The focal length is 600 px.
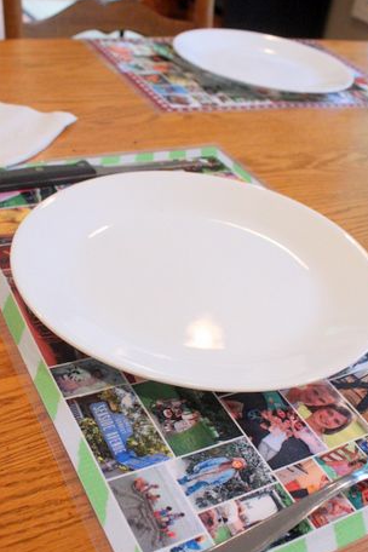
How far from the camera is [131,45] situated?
1077 mm

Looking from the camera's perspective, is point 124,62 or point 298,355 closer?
point 298,355

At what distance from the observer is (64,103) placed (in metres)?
0.85

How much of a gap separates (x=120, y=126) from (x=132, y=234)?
0.29 meters

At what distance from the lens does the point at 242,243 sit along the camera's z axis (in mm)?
585

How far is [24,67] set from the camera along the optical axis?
94 centimetres

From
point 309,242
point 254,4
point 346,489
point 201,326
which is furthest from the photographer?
point 254,4

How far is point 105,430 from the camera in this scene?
1.32ft

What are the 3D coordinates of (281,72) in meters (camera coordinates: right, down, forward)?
(0.17, -0.36, 1.08)

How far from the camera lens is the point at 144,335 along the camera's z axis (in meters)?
0.44

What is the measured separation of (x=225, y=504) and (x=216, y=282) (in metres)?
0.21

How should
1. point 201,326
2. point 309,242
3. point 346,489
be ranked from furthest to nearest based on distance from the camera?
point 309,242, point 201,326, point 346,489

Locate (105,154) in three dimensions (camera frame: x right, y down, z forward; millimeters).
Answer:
(-94, -147, 739)

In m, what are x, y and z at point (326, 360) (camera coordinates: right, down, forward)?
(0.10, 0.06, 0.43)

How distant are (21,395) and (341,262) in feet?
1.00

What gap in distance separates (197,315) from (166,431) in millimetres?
106

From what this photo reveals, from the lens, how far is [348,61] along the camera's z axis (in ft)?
4.05

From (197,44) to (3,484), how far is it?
0.91 meters

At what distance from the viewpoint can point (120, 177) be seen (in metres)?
0.62

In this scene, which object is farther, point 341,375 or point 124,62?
point 124,62

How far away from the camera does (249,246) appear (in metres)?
0.58

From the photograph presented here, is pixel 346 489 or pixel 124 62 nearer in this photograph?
pixel 346 489

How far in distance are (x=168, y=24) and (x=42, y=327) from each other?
1.01m
